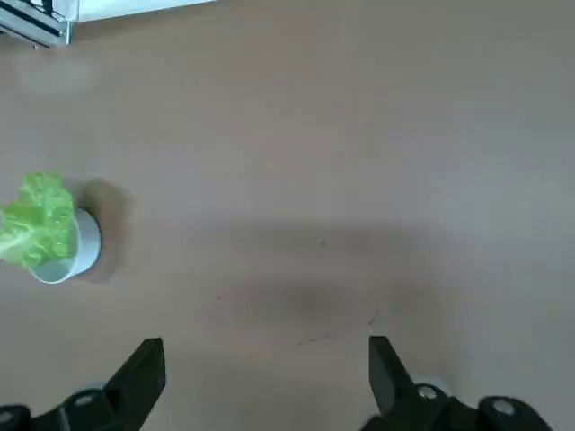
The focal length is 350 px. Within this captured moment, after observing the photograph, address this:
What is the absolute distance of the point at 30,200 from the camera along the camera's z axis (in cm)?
49.1

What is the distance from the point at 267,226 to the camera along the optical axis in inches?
16.91

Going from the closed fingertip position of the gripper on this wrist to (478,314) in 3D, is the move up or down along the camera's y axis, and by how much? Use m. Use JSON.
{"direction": "down", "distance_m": 0.044}

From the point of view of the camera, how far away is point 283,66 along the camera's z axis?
0.424 meters

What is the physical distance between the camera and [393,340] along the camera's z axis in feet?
1.239

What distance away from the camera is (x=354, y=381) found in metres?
0.392

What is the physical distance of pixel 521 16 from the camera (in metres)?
0.338

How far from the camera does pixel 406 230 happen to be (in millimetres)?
373

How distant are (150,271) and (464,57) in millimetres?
467

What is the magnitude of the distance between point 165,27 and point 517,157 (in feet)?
1.545

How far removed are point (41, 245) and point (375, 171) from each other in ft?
1.556

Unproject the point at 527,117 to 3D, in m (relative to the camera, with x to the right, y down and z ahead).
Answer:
(0.233, -0.097, 0.336)

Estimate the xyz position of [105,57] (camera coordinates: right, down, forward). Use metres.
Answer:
(-0.277, -0.241, 0.521)

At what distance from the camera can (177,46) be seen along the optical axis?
18.77 inches

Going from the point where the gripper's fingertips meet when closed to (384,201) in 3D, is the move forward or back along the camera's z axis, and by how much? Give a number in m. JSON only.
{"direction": "forward", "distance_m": 0.226}

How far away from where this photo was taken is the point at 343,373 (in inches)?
15.58

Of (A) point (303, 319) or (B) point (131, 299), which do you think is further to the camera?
(B) point (131, 299)

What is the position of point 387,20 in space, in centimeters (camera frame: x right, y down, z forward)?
(10.9, -21.8, 38.1)

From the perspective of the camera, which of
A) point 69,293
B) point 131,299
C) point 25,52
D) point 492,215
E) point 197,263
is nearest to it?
point 492,215

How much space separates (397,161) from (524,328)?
20.6cm

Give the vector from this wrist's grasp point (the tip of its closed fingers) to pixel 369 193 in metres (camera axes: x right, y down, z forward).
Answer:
(0.099, -0.081, 0.232)

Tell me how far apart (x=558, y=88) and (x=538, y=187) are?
0.095 metres

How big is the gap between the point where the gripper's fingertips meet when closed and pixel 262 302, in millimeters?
281

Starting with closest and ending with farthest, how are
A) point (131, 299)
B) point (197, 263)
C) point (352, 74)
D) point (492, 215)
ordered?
point (492, 215), point (352, 74), point (197, 263), point (131, 299)

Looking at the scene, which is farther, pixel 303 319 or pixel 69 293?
pixel 69 293

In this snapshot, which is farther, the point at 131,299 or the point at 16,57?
the point at 16,57

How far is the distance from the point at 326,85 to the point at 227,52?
0.145m
